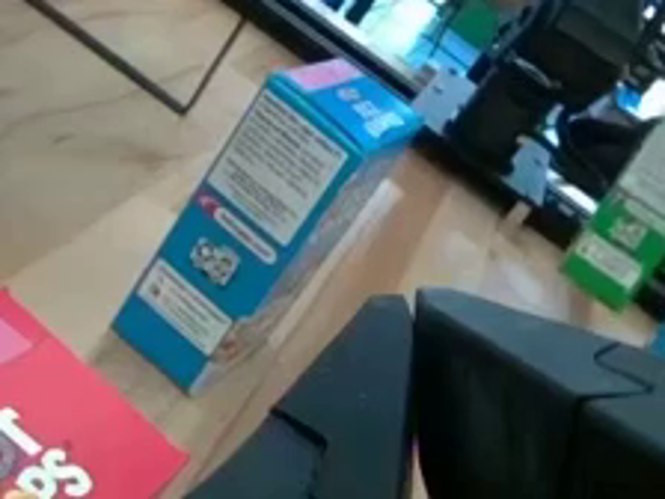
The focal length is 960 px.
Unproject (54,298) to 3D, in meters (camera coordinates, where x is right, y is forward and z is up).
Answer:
(-0.106, 0.367, -0.018)

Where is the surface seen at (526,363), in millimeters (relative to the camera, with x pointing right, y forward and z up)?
(15, 75, -9)

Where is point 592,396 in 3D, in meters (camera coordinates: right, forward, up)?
(0.017, 0.065, -0.010)

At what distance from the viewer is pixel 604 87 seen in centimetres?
70.4

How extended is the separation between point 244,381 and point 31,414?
10.02 inches

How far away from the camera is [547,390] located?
2.66 inches

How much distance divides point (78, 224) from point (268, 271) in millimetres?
117

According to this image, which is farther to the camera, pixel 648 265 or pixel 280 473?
pixel 648 265

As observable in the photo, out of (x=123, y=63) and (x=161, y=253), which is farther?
(x=123, y=63)

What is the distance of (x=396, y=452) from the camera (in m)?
0.067

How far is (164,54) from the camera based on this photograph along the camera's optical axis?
611mm

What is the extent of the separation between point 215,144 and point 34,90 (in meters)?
0.113

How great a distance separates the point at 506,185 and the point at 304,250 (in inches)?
16.79

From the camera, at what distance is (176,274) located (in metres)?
0.352

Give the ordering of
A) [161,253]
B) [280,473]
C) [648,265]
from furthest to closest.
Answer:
[648,265] → [161,253] → [280,473]

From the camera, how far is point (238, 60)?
679mm

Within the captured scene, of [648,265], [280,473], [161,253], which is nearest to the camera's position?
[280,473]

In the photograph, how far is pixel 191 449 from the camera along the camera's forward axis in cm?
34.8

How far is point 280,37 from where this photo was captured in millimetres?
766

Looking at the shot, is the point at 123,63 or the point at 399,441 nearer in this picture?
the point at 399,441

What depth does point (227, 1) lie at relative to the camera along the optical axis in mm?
763

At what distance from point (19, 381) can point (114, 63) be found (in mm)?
435

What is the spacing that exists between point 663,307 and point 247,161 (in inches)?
21.10
